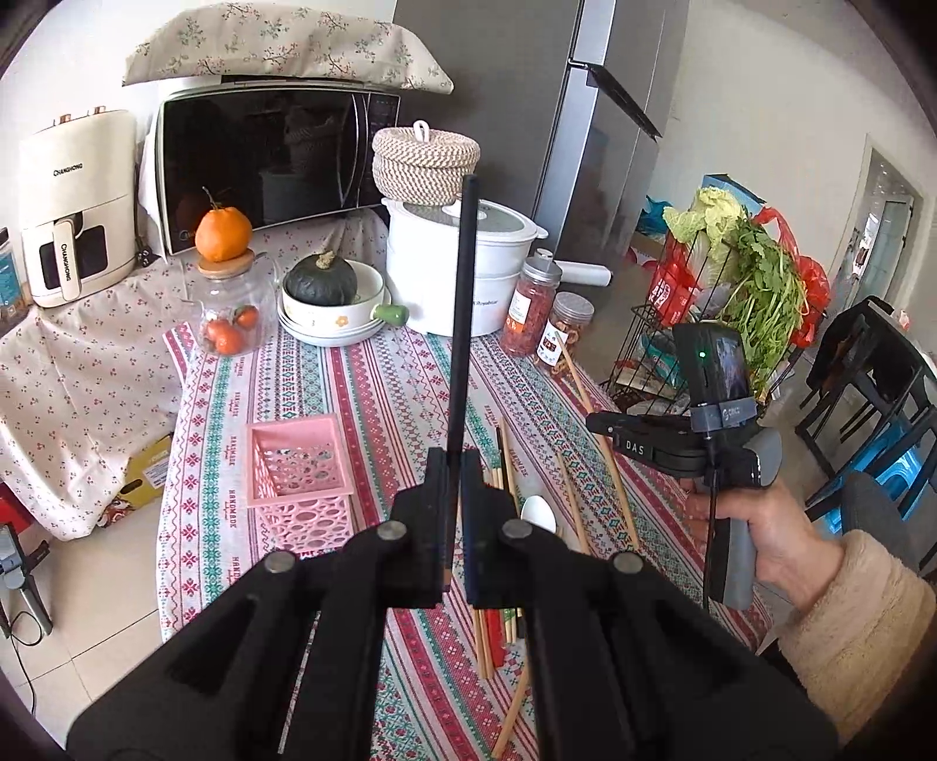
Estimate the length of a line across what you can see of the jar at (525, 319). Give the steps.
True size ≈ 15.8 cm
Edge pixels: (514, 356), (546, 256)
Size in the image = √((546 - 514)² + (356 - 256)²) = 105 px
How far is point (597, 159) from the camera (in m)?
0.623
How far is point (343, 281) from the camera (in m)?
0.458
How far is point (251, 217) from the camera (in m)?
0.483
